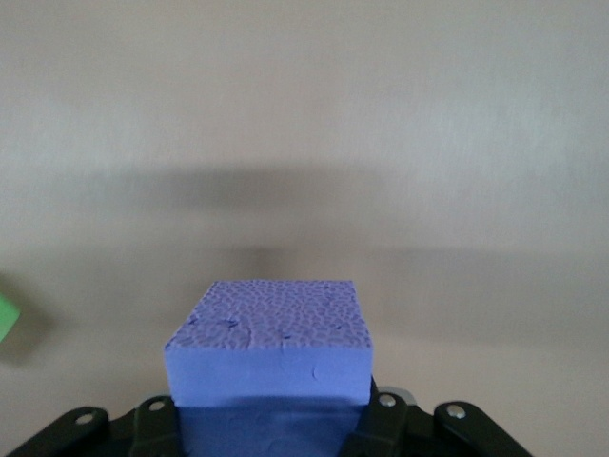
Operator: How much further away from here is the point at (x=86, y=374) than the point at (x=218, y=365) in m? Just the number.
Robot: 0.192
Operator: Quick one: depth of the point at (x=139, y=433) in m? Just the number.
Robot: 0.095
Operator: Guess how far the point at (x=513, y=199) is from the lens. (Unit: m) Just the number.
Robot: 0.242
Operator: i need the depth for the point at (x=457, y=251)
(Unit: m) Just the number.
Robot: 0.252
Operator: Depth reading at the point at (x=46, y=98) in m? Just the number.
Robot: 0.268
